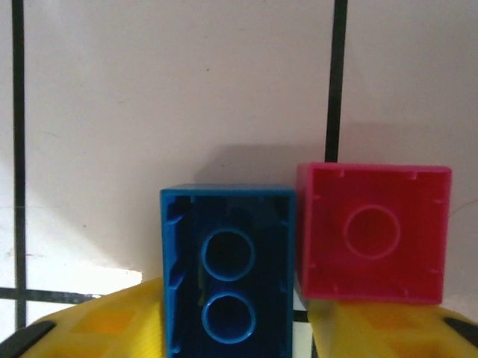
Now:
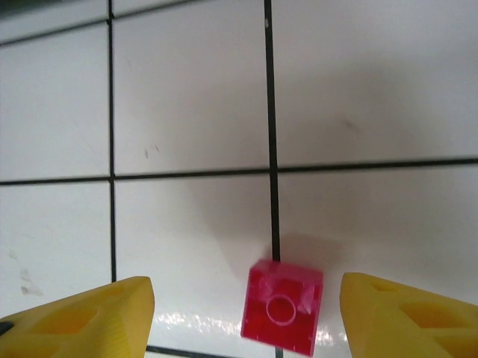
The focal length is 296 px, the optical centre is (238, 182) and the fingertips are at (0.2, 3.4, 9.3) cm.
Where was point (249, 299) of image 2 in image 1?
[314, 220]
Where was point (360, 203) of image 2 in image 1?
out of view
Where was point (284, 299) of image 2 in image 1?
[376, 211]
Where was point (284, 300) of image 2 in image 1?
[377, 212]
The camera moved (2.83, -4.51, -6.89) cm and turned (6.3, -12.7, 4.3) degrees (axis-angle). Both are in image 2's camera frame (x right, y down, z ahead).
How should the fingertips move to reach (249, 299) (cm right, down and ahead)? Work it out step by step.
Same point in image 1: (314, 220)
Lens distortion: small
With the camera's turn undone = (314, 220) rotated by (-6.3, 12.7, -4.3) degrees = (396, 250)
Shift in x = 396 - 249 = 147 px
Pixels from centre = 396 - 238 = 158 px
Depth = (focal length × move right - pixels from centre × move ahead) / shift = (296 × 2.83 - 158 × (-6.89)) / 147 = (837.68 - (-1088.62)) / 147 = 1926.3 / 147 = 13.1 cm
Right of the camera = (x - centre x) × depth / focal length = (249 - 238) × 13.1 / 296 = 0.5 cm
Down from the camera = (y - centre y) × depth / focal length = (299 - 182) × 13.1 / 296 = 5.2 cm
From the fingertips = (right, down, depth) - fingertips = (0.5, 5.2, 13.1) - (0.2, 3.4, 9.3) = (0.3, 1.8, 3.8) cm
Between the fingers? no
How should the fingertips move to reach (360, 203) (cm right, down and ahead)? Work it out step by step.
Same point in image 1: out of view, so can't triangulate
Estimated depth ≈ 13.9 cm
Right of the camera = (x - centre x) × depth / focal length = (360 - 238) × 13.9 / 296 = 5.7 cm
Down from the camera = (y - centre y) × depth / focal length = (203 - 182) × 13.9 / 296 = 1.0 cm
From the fingertips = (right, down, depth) - fingertips = (5.7, 1.0, 13.9) - (0.2, 3.4, 9.3) = (5.5, -2.4, 4.6) cm
Between the fingers? no
